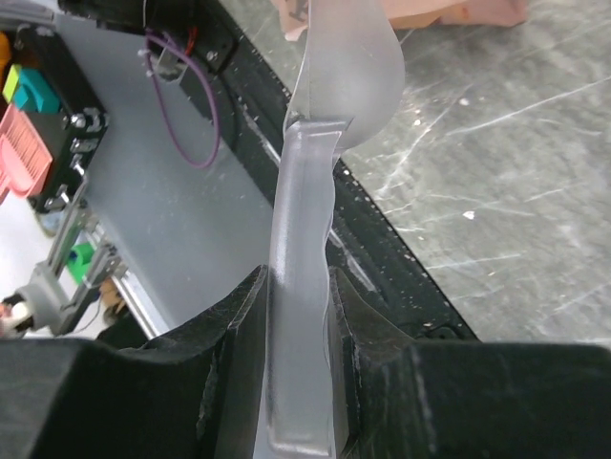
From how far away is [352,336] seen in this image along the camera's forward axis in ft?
0.263

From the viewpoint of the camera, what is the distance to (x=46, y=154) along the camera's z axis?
65.9 centimetres

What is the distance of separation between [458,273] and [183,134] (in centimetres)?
42.2

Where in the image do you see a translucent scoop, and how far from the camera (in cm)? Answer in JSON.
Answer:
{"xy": [320, 143], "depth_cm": 16.6}

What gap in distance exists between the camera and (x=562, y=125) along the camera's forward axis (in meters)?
0.308

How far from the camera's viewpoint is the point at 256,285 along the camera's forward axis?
0.117 meters

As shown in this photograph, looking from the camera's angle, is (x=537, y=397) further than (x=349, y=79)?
No

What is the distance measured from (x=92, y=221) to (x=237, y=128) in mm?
469

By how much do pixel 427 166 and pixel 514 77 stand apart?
0.106m

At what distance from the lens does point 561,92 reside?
0.303m

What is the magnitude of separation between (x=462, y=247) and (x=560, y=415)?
372 millimetres

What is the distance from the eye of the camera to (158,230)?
65.0 centimetres

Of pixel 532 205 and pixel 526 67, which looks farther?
pixel 532 205

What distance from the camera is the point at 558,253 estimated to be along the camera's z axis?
333 mm

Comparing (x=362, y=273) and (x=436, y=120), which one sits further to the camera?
(x=362, y=273)

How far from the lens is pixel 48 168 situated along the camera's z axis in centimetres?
66.7

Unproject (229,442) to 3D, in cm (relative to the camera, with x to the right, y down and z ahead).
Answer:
(-1.7, 4.5, 7.8)

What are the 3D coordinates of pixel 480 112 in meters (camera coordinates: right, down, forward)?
(0.153, -0.105, 0.339)
